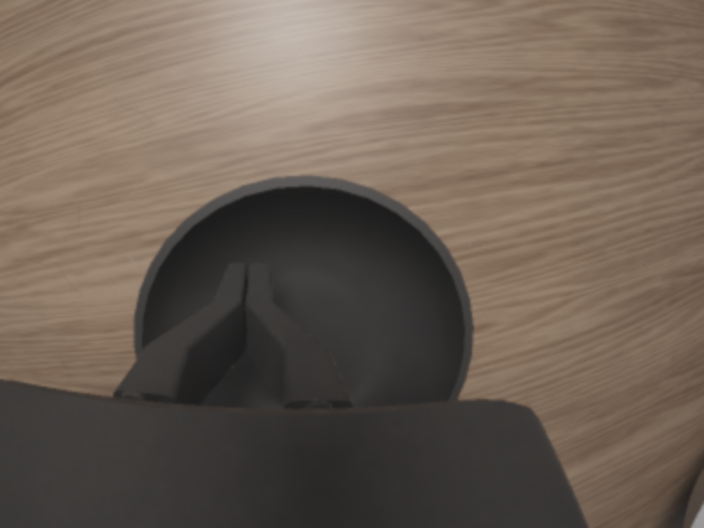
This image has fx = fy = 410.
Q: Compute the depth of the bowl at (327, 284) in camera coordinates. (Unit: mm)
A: 141 mm
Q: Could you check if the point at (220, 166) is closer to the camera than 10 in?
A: yes
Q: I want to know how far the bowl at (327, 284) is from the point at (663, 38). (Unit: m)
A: 0.206 m
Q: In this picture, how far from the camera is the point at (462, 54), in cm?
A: 13.7 cm
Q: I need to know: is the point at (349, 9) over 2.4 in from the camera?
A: yes
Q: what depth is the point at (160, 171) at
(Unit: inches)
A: 5.2 in
